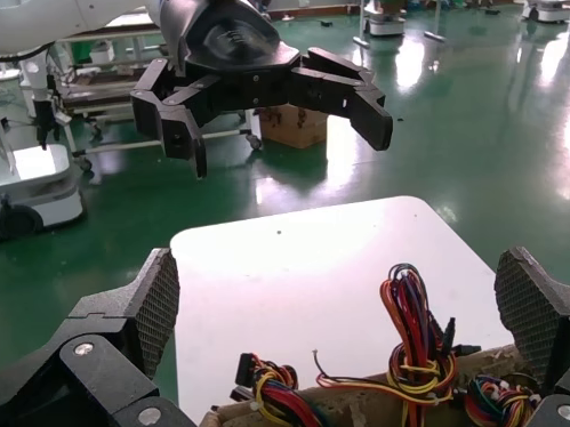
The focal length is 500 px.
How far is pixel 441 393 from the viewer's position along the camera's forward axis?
330 millimetres

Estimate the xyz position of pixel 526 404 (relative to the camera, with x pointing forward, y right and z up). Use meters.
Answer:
(0.335, 0.168, -0.134)

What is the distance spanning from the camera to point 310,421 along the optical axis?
1.108 ft

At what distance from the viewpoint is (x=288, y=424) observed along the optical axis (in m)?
0.34

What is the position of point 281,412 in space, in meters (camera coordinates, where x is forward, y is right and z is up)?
(0.339, -0.002, -0.138)

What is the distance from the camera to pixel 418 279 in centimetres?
32.3

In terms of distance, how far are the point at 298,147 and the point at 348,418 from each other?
268.9 centimetres

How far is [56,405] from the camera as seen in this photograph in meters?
0.09

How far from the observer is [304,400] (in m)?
0.34

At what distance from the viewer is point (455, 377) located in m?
0.33

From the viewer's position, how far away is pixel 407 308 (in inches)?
12.74

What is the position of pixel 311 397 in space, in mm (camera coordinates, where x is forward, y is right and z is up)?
(349, 19, -132)

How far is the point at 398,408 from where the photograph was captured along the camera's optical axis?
36.2cm
